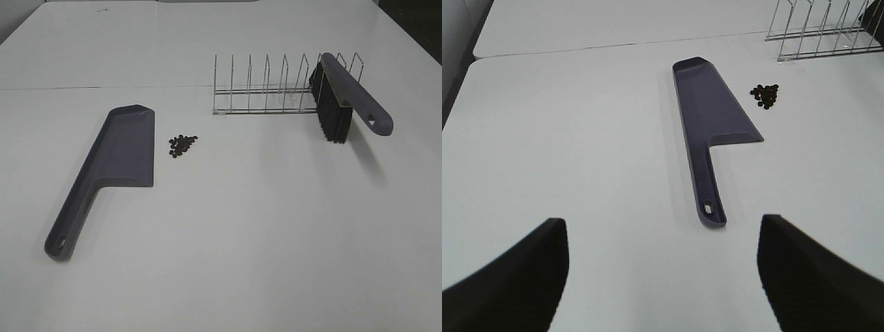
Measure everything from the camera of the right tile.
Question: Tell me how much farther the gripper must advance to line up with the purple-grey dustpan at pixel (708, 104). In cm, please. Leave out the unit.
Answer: 43.9

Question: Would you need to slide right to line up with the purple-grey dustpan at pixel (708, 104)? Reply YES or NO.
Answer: YES.

